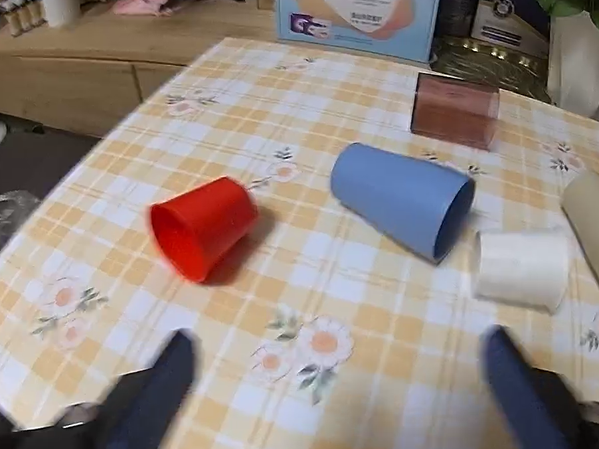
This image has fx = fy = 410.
Pushing the red cup at [198, 226] to the rose pot at [593, 67] moves it, in depth from the camera, farther
To reach the rose pot at [593, 67], the red cup at [198, 226] would have to move horizontally in the image, toward the right.
Vertical direction of the red cup at [198, 226] from the rose pot at [593, 67] in the frame: down
